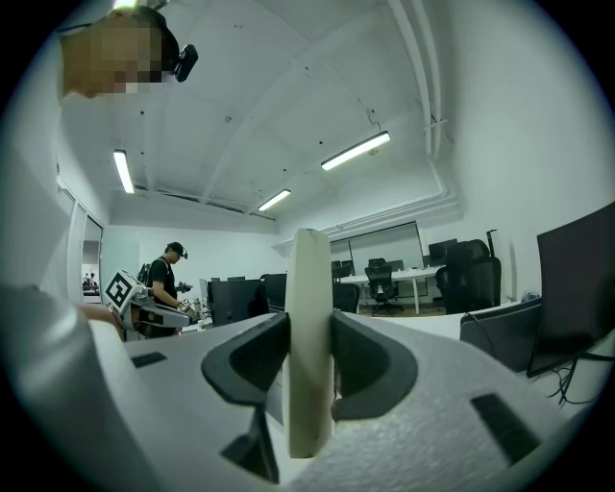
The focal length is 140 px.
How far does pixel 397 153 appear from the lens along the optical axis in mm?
2497

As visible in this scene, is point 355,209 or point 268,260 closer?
point 355,209

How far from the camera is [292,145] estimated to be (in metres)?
2.487

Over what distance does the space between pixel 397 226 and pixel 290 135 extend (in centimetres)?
303.1

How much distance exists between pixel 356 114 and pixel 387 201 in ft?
6.129

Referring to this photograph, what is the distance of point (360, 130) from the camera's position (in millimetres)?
2133

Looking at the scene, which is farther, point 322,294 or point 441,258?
point 441,258

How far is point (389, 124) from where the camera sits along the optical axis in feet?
5.870

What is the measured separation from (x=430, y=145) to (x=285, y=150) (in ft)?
8.816

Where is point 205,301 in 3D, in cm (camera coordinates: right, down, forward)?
(-177.2, 101.6, 205.7)

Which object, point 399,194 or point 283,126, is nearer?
point 283,126

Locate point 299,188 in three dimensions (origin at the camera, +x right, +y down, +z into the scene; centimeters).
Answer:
(-27.8, -148.6, 392.4)

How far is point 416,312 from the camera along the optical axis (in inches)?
86.70

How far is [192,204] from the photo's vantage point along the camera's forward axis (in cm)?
345.4

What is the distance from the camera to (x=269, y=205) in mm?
3545

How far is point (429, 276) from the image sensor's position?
2101 mm

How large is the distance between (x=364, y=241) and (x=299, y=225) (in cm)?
215.6

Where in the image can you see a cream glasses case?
(309, 317)
